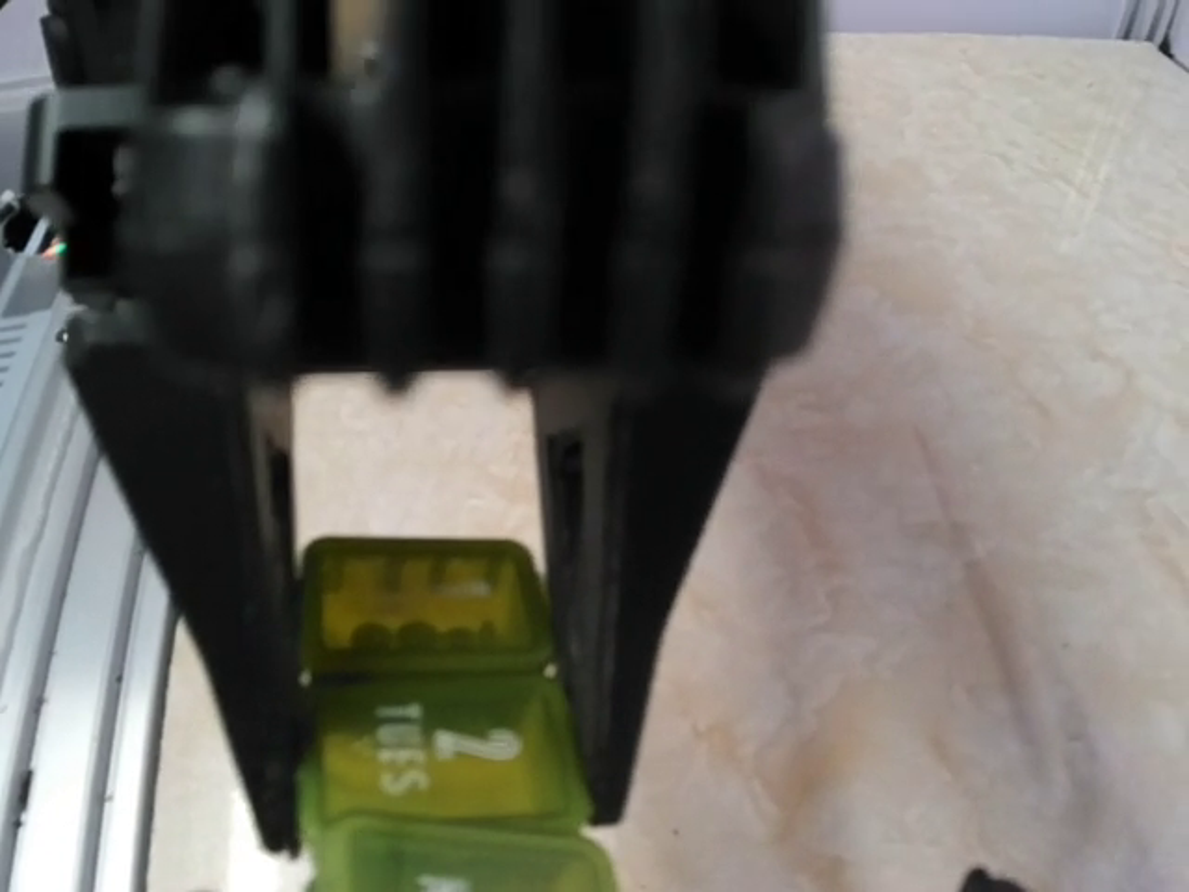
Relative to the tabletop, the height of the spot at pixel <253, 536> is 187 millimeters.
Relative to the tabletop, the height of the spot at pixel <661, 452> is 189 millimeters.
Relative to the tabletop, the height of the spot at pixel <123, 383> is 206 millimeters.
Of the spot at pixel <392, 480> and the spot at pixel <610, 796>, the spot at pixel <610, 796> is higher.
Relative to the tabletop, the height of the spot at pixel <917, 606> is 0 millimeters.
